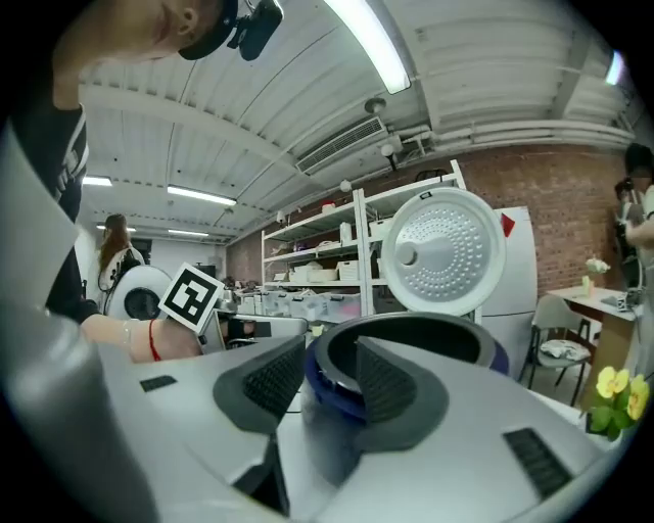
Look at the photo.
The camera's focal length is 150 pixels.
real distance the point at <343, 278> to the point at <217, 196>:
2.5 metres
the point at <365, 274> distance from lens:
1.5 metres
nearest to cam (the point at <246, 280>|the point at <295, 268>):
the point at <295, 268>
depth to the point at <269, 178>:
2.5 metres
